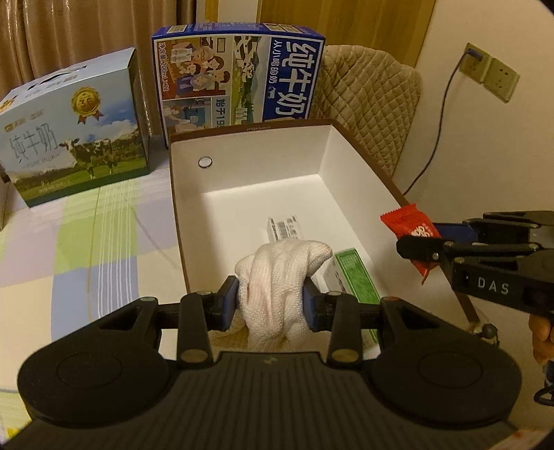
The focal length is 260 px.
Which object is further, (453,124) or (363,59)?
(453,124)

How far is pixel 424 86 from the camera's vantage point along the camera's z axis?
0.59 m

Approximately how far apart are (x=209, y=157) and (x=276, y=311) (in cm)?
27.3

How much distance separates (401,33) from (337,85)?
28.2cm

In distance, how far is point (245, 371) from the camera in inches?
2.16

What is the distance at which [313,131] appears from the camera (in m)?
0.37

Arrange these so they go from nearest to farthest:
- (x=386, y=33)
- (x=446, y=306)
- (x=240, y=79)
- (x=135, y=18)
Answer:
1. (x=446, y=306)
2. (x=240, y=79)
3. (x=386, y=33)
4. (x=135, y=18)

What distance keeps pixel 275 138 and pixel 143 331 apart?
33.3 centimetres

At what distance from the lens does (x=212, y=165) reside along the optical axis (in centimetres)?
36.1

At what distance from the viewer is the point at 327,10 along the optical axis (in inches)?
15.69

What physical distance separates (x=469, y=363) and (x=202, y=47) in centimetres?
44.1

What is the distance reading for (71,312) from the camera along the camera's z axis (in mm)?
250

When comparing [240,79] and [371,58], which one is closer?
[240,79]

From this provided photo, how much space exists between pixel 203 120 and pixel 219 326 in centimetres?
41.2

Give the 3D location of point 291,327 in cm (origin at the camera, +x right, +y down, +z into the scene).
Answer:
(1.1, 5.7, 12.9)

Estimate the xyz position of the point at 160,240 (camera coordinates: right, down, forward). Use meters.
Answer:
(-0.155, 0.029, 0.339)

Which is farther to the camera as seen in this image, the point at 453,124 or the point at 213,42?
the point at 453,124

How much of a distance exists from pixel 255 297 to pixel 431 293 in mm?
225

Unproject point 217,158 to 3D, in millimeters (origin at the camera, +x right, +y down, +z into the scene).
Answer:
(-76, -88, 354)

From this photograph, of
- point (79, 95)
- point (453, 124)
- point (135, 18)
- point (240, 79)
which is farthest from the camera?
point (135, 18)

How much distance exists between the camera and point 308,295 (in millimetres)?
118

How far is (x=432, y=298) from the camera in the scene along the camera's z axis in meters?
0.24

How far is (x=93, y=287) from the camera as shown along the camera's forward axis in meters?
0.28
